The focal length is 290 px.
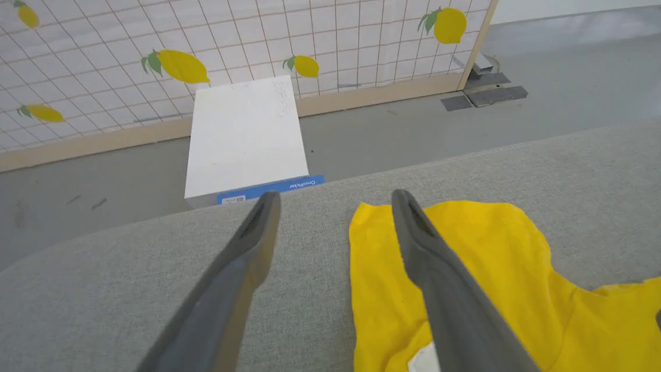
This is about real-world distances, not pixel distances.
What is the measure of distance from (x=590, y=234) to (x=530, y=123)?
66.2cm

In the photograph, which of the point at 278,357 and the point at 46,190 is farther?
the point at 46,190

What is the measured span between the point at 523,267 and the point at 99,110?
2.700 feet

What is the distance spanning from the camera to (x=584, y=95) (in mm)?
793

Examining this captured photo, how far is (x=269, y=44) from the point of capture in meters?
0.587

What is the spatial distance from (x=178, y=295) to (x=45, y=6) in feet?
1.900

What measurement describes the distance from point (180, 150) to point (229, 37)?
329 millimetres

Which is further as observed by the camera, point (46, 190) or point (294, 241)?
point (46, 190)

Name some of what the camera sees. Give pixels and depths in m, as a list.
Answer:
- white box [244, 136]: 0.565 m
- garment [477, 253]: 0.202 m
- lemon-print grid wall [128, 37]: 0.514 m

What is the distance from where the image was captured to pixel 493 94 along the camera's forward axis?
31.53 inches

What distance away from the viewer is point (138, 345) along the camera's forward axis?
7.46 inches

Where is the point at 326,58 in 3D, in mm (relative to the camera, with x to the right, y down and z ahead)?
(-10, -290, 642)

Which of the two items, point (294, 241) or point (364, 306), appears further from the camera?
point (294, 241)

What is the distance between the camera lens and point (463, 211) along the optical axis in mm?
221

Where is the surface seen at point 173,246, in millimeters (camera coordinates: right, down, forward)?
(-129, 50, 232)

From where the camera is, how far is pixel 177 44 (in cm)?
54.6

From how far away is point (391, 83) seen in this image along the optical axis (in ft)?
2.421

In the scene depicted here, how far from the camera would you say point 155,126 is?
701 mm
